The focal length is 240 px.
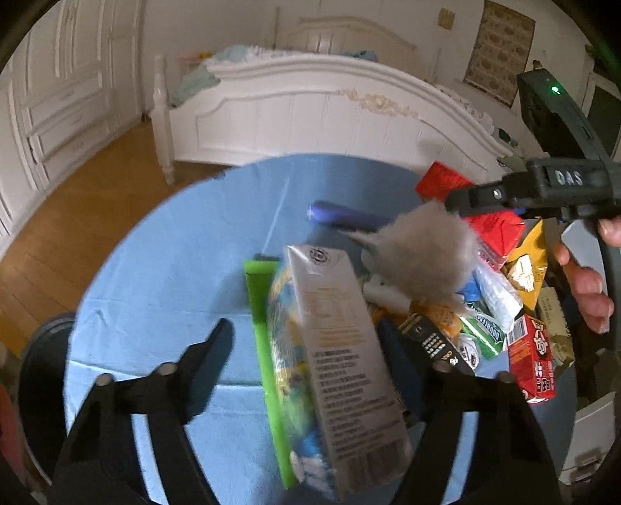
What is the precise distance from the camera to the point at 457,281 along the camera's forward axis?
0.393 ft

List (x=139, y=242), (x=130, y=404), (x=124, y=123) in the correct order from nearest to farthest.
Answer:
(x=130, y=404), (x=139, y=242), (x=124, y=123)

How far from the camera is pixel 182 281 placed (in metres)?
0.153

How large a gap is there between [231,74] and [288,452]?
99.7 centimetres

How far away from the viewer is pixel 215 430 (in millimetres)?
101

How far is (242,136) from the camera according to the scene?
893 mm

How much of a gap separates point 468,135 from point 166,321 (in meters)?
1.078

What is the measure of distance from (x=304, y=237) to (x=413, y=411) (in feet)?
0.530

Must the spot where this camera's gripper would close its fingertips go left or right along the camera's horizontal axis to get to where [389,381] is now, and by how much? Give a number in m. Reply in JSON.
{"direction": "right", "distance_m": 0.035}

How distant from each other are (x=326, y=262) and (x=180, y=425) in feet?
0.310

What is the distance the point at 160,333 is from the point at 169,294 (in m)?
0.029

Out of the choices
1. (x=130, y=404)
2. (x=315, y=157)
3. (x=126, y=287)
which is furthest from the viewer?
(x=315, y=157)

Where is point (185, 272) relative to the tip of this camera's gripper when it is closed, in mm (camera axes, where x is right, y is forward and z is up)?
(-87, 28, 26)

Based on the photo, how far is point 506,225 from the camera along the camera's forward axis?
107mm

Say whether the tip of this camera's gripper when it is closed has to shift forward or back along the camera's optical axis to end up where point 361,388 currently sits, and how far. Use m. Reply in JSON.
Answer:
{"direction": "back", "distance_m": 0.050}

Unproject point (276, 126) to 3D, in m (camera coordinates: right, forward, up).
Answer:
(-0.119, 0.847, 0.535)

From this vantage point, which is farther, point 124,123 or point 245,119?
point 124,123

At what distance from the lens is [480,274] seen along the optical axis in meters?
0.144

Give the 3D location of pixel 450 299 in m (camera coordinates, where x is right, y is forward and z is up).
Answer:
(0.094, 0.133, -0.025)

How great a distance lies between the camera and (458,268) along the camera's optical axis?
0.116 meters

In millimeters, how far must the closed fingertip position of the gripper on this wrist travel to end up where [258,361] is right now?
38

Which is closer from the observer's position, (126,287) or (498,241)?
(498,241)

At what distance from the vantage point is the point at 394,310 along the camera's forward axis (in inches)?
5.78

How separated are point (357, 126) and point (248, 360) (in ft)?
3.004

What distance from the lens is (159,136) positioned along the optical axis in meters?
0.863

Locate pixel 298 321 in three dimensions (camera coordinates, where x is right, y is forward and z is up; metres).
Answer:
(-0.003, 0.094, -0.025)
